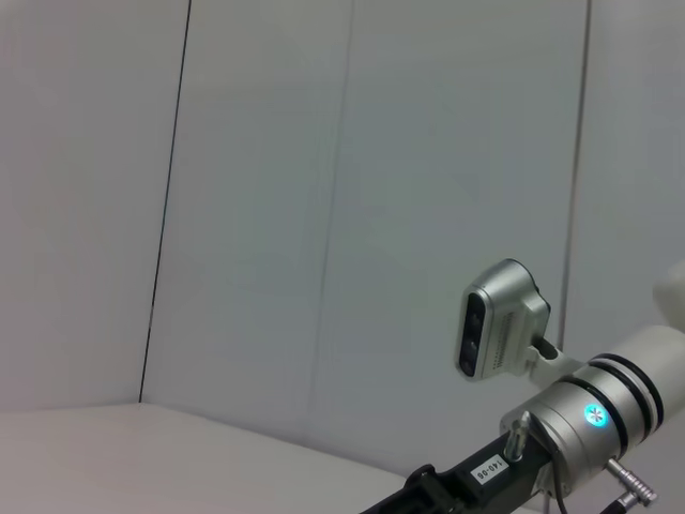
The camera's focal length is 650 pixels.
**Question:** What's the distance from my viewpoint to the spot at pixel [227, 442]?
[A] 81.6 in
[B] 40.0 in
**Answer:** B

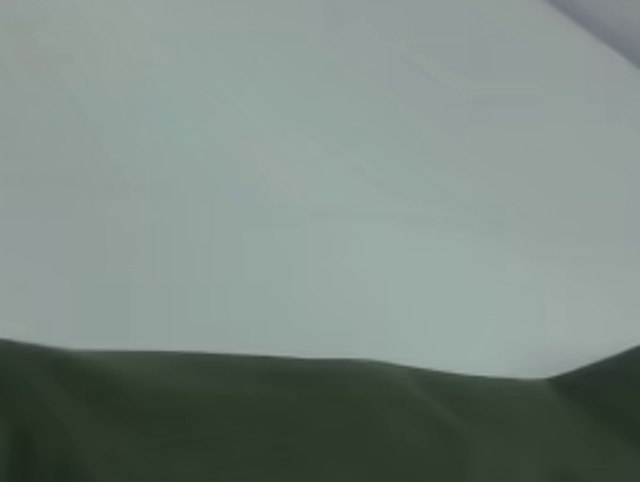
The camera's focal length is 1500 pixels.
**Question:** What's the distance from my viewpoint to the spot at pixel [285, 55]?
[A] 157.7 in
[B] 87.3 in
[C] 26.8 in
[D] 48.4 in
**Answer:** C

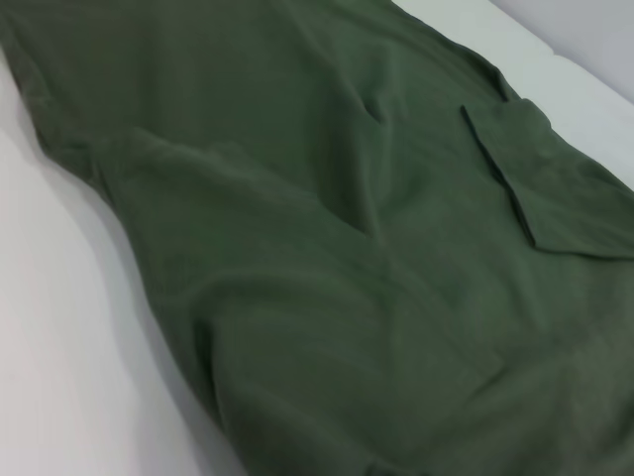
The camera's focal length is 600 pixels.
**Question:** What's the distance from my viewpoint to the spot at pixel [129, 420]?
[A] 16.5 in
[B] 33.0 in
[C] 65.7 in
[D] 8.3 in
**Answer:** D

